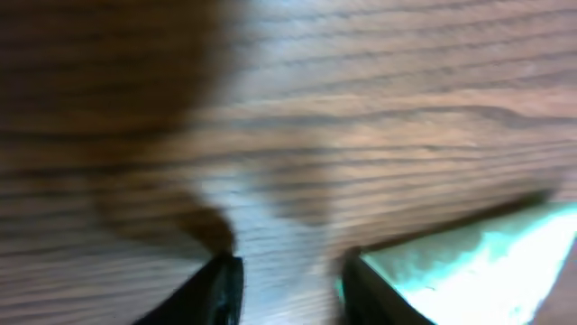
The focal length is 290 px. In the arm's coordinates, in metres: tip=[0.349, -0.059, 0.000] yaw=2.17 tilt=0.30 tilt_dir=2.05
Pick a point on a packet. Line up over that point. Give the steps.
Packet: at (487, 263)
Spot straight below the gripper: (278, 245)
Gap right in the image ~ 0.087 m
Gap up in the image ~ -0.020 m
Image right, in the arm's axes = (cos(yaw), sin(yaw)) = (cos(2.17), sin(2.17)) = (-0.564, 0.826)
Image up, in the arm's axes = (-sin(yaw), cos(yaw)) = (-0.826, -0.564)
Move = gap right * image right + gap up * image up = 0.087 * (-0.564, 0.826) + (-0.020) * (-0.826, -0.564) = (-0.033, 0.083) m
Target = tip + move = (0.349, -0.059) + (-0.033, 0.083) = (0.316, 0.024) m
Distance to move = sqrt((-0.033)**2 + 0.083**2) = 0.089 m
Lined up before the move (within 0.02 m)? 0.089 >= 0.02, so no
